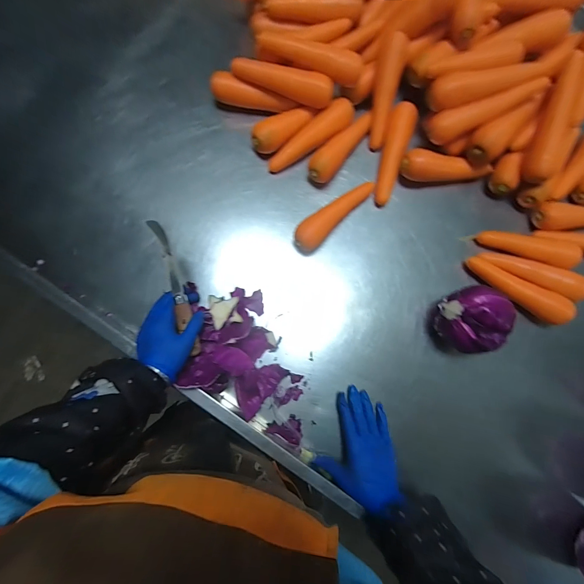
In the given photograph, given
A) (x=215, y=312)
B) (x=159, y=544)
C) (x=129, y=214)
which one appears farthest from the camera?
(x=129, y=214)

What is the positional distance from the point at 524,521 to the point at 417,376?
13.09 inches

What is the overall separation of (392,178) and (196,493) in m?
0.559

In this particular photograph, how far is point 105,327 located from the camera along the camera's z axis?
0.471 m

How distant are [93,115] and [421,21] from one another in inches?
24.12

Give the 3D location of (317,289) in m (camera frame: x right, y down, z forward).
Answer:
(0.047, -0.003, 0.541)

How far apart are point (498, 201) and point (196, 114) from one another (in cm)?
61.3

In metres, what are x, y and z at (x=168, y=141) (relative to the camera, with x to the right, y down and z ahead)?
(-0.229, -0.278, 0.569)

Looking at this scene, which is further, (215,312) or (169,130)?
(169,130)

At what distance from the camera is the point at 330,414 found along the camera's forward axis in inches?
19.50

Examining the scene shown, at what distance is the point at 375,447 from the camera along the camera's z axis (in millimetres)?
464

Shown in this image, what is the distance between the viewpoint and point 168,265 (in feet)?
1.470

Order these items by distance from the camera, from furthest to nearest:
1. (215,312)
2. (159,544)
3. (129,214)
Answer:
(129,214), (215,312), (159,544)

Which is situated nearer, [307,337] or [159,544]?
[159,544]

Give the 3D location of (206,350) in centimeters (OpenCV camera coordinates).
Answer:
(-14.2, 9.9, 49.3)

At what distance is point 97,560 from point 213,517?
0.069 metres

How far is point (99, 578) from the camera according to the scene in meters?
0.163

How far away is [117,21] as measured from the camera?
0.678 m

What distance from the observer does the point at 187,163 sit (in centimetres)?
56.5

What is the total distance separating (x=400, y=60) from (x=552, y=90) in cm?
27.8

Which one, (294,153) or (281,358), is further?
(294,153)

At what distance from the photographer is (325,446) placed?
482 millimetres

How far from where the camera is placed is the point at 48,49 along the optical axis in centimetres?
61.8
